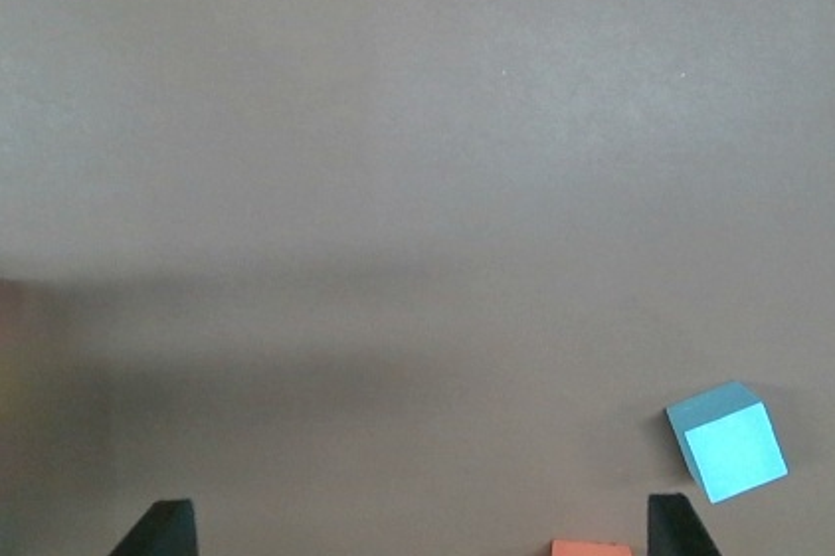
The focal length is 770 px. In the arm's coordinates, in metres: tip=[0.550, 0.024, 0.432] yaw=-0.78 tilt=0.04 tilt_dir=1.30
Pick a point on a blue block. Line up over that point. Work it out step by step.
Blue block: at (723, 430)
Where the gripper would land: (468, 260)
Offset right in the picture ≈ 0.185 m
Offset up in the picture ≈ -0.122 m
Picture right, in the arm's axes = (cos(yaw), sin(yaw)) = (cos(-0.78), sin(-0.78)) = (0.711, -0.703)
Picture up, in the arm's axes = (-sin(yaw), cos(yaw)) = (0.703, 0.711)
Move = offset right × picture right + offset up × picture up = 0.185 × (0.711, -0.703) + (-0.122) × (0.703, 0.711) = (0.046, -0.217) m
Target = tip + move = (0.550, 0.024) + (0.046, -0.217) = (0.596, -0.193) m
Length of the move = √(0.046² + (-0.217)²) = 0.222 m
Already lined up (within 0.02 m)? 0.222 ≥ 0.02, so no
